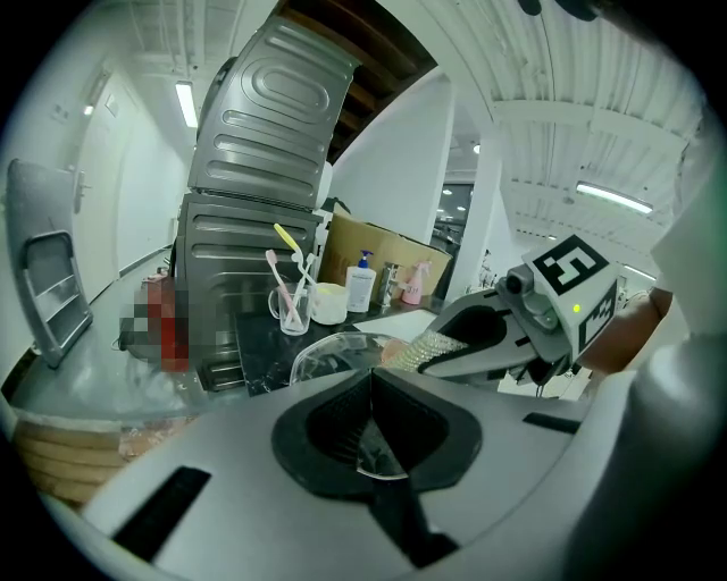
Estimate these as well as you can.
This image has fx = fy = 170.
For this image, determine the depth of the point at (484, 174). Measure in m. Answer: 1.460 m
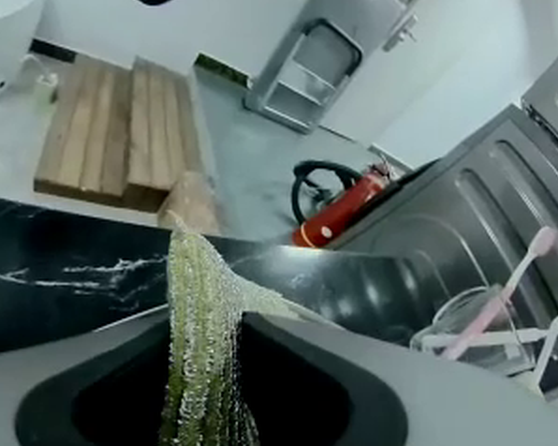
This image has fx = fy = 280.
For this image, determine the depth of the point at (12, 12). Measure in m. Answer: 0.565 m
